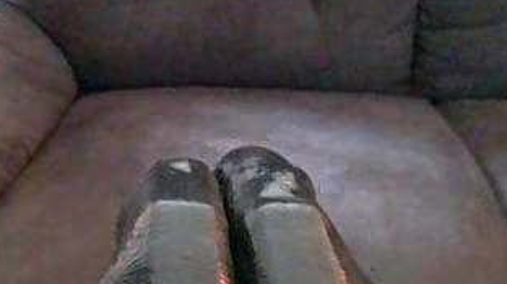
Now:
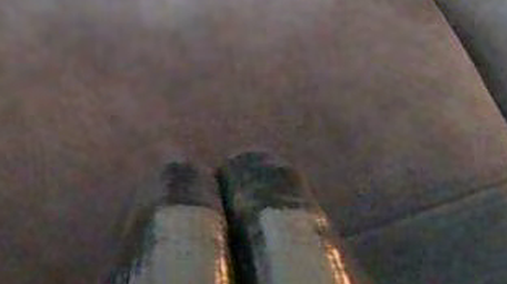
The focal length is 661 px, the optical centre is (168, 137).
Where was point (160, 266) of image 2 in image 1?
on the gripper
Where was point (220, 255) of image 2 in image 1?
on the gripper
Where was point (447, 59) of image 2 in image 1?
out of view
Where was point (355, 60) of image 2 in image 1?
out of view
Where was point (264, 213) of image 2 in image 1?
on the gripper
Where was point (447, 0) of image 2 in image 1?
out of view
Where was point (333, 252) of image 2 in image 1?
on the gripper
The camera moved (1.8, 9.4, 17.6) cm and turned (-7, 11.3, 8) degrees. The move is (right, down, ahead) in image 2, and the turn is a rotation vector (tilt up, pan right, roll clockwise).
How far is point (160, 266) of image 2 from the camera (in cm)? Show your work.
In image 1: it moves with the camera, so can't triangulate
Estimated depth ≈ 6.4 cm
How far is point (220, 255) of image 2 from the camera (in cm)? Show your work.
In image 1: it moves with the camera, so can't triangulate
Estimated depth ≈ 6.7 cm
